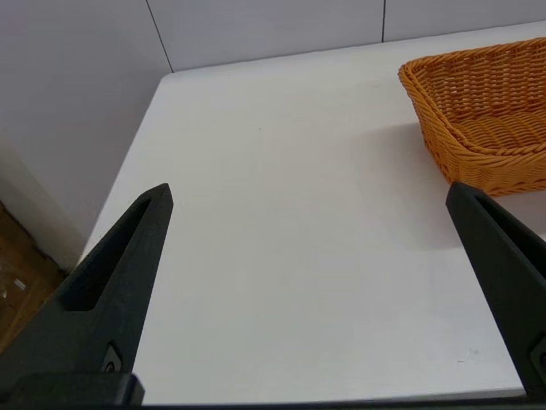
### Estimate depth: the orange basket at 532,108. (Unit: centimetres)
45.6cm

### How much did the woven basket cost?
The photo can't show what the basket cost.

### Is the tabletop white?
Yes, the tabletop is white.

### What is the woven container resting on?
The woven basket is resting on the white table.

